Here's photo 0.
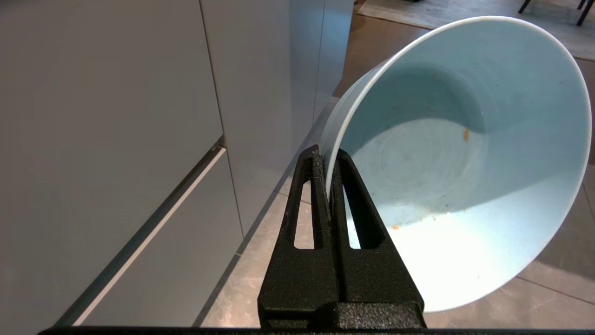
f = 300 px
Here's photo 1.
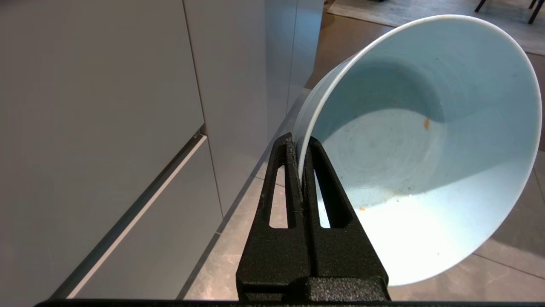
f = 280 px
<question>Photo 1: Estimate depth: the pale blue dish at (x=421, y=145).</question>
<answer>Somewhere near 7.6in.</answer>
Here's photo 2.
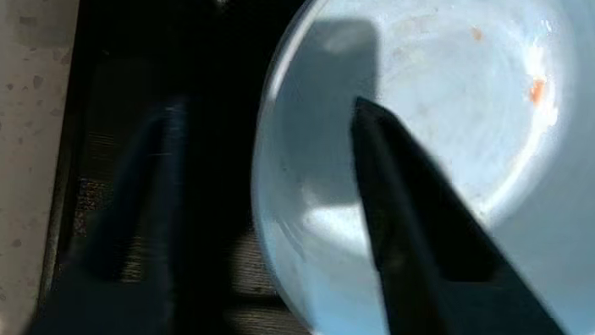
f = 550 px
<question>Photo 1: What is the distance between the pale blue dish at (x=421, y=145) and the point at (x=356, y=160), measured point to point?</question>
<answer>roughly 1.8in</answer>
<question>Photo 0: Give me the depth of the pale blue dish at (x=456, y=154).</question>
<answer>Around 7.6in.</answer>
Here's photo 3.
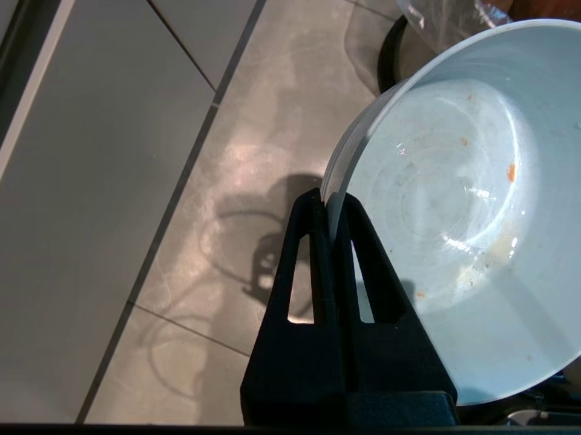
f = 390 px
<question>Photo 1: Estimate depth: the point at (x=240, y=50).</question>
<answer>Estimated at 21.1in.</answer>
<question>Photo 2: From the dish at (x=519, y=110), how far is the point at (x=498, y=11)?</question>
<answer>That's roughly 1.3in.</answer>
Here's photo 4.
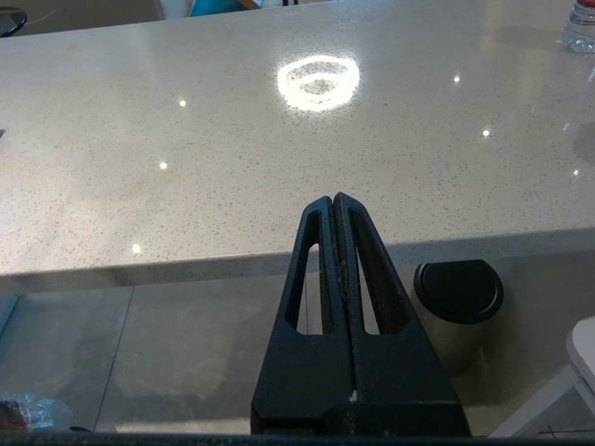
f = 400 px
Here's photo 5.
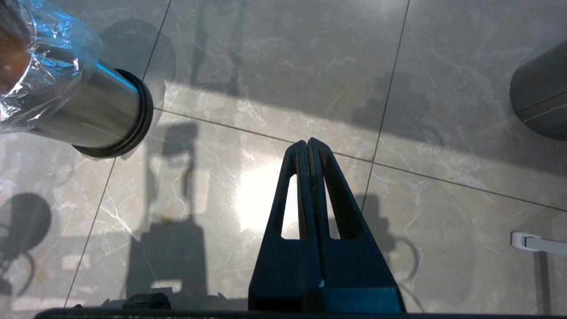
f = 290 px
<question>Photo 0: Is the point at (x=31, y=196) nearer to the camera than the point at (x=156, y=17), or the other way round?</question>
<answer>The point at (x=31, y=196) is the nearer one.</answer>
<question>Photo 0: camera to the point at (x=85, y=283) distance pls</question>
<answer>About 12.6in.</answer>
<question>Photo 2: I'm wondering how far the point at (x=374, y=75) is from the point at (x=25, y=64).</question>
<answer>approx 3.9in</answer>
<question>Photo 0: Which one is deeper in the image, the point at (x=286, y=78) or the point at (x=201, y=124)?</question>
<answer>The point at (x=286, y=78) is the farther one.</answer>
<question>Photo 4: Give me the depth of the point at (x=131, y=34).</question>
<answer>29.4in from the camera.</answer>
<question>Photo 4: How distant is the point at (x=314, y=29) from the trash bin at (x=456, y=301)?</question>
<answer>approx 25.1in</answer>
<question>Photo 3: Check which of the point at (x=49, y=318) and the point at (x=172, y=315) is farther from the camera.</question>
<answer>The point at (x=172, y=315) is further.</answer>
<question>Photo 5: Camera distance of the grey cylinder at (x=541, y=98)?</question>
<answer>It's roughly 22.4in from the lens.</answer>
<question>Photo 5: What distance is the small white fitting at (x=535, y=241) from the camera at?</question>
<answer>20.7in from the camera.</answer>
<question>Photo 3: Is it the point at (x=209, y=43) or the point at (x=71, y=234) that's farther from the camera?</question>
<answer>The point at (x=209, y=43), by depth.</answer>
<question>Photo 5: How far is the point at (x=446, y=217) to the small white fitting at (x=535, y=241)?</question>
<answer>Estimated: 5.9in.</answer>
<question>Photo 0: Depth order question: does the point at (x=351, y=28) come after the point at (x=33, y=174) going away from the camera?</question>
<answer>yes</answer>
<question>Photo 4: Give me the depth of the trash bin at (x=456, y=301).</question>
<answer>The camera is 34.9in from the trash bin at (x=456, y=301).</answer>
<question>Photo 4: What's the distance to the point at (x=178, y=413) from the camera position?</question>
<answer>Its depth is about 42.0in.</answer>
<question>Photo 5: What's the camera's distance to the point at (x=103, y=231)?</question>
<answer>Approximately 25.9in.</answer>
